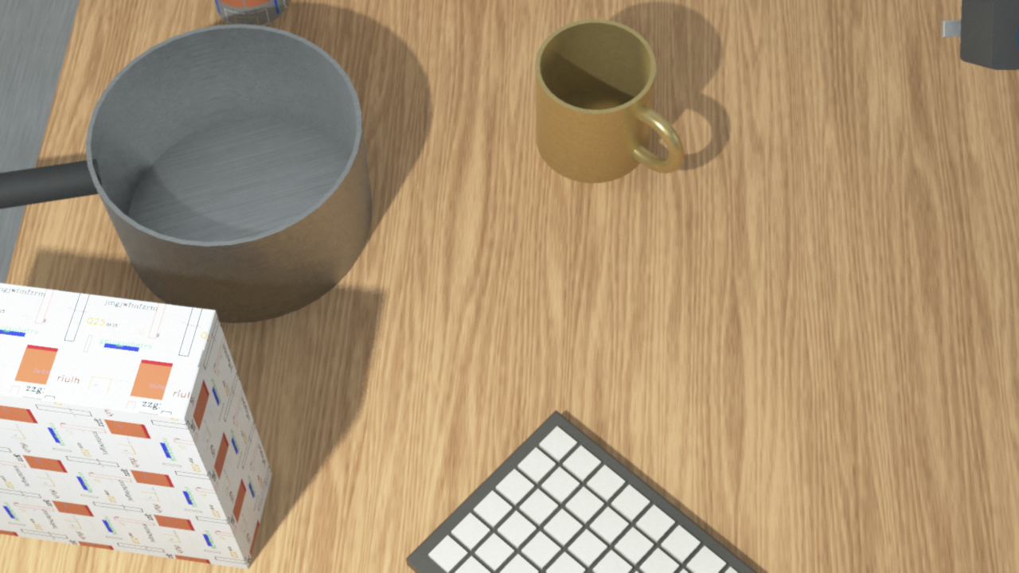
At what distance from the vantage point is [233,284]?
39.23 inches

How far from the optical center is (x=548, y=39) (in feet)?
3.466

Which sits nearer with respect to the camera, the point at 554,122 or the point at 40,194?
the point at 40,194

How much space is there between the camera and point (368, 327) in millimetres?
1035

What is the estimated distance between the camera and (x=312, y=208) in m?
0.969

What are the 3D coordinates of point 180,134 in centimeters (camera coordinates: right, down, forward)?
(-22.4, -10.4, 110.6)

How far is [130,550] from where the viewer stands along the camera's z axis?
0.955 metres

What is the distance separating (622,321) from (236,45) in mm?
308

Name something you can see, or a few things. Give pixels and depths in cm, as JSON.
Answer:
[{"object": "mug", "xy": [599, 82], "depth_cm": 111.6}]

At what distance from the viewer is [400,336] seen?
1.031 metres

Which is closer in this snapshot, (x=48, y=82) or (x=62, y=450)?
(x=62, y=450)

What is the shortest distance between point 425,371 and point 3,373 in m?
0.295

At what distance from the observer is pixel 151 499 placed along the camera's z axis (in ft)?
2.888

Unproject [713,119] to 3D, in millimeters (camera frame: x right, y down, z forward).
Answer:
(140, -115, 1115)

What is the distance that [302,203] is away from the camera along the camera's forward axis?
3.547 feet

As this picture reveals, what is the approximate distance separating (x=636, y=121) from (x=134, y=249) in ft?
1.075

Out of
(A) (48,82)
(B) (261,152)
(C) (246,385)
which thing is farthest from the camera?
(A) (48,82)

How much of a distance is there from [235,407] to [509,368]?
205mm
